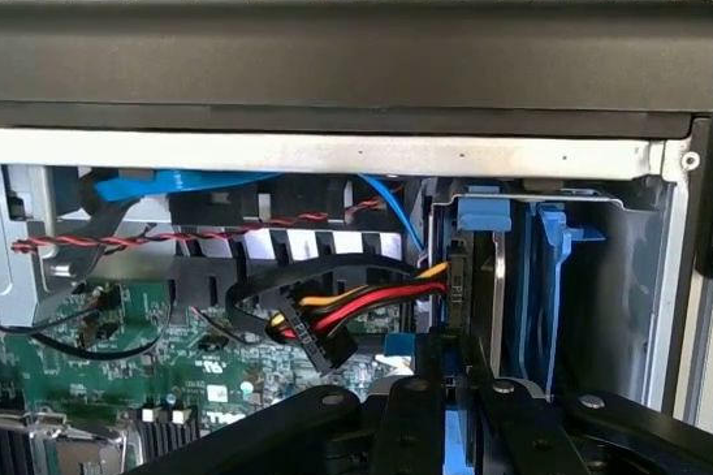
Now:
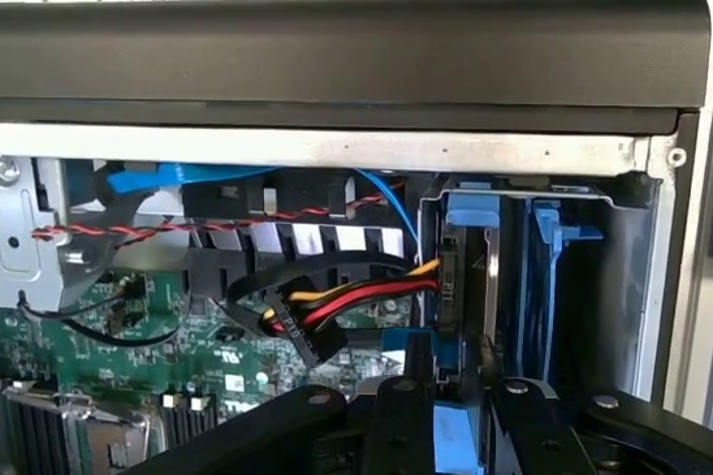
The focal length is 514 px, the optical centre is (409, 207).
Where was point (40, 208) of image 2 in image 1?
[12, 218]
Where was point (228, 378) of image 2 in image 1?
[210, 388]
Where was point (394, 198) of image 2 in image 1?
[396, 202]
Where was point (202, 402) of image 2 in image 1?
[183, 415]
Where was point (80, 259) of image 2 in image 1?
[66, 272]
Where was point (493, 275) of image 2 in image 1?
[500, 277]
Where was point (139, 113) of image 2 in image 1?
[137, 118]
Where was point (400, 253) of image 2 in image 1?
[398, 256]
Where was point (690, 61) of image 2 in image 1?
[704, 67]
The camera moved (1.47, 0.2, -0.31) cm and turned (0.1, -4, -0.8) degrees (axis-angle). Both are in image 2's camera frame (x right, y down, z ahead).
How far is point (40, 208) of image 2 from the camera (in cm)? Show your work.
Match in image 1: (12, 218)
Lens distortion: small
Without the rotation = (12, 218) rotated by (-0.1, 4, 0.8) degrees = (66, 213)
Parallax in x = 66 − 40 = 26 px
Pixels from centre = 66 − 409 = -343 px
Depth = (focal length × move right − pixels from centre × move ahead) / parallax = (514 × 1.47 − (-343) × (-0.31)) / 26 = (755.58 − 106.33) / 26 = 649.25 / 26 = 25.0 cm
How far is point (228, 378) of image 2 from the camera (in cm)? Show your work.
Match in image 1: (210, 388)
Lens distortion: small
Without the rotation = (210, 388) rotated by (-0.1, 4, 0.8) degrees = (248, 382)
Parallax in x = 248 − 228 = 20 px
Pixels from centre = 248 − 409 = -161 px
Depth = (focal length × move right − pixels from centre × move ahead) / parallax = (514 × 1.47 − (-161) × (-0.31)) / 20 = (755.58 − 49.91) / 20 = 705.67 / 20 = 35.3 cm
